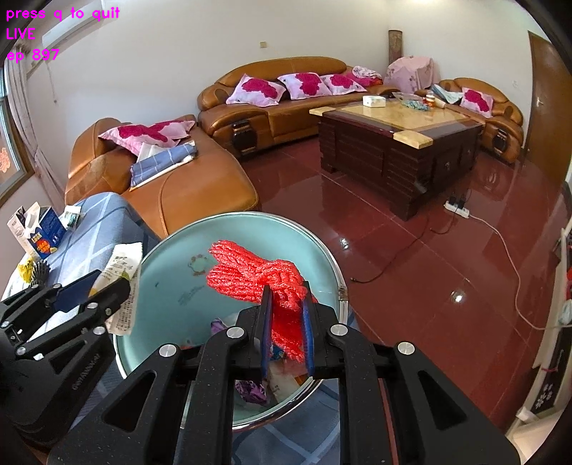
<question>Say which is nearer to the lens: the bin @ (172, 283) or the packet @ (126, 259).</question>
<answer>packet</answer>
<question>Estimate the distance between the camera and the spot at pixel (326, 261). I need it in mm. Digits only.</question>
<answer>180</answer>
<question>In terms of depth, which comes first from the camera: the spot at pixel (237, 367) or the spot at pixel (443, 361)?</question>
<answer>spot at pixel (237, 367)</answer>
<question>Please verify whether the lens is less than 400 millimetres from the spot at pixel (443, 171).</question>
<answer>no</answer>
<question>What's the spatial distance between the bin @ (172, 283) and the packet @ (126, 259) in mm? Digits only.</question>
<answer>100</answer>
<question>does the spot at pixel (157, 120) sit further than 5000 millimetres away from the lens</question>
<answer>no</answer>
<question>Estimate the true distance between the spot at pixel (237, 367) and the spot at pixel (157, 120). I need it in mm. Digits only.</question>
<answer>2700</answer>
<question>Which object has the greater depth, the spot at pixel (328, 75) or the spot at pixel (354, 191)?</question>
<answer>spot at pixel (328, 75)</answer>
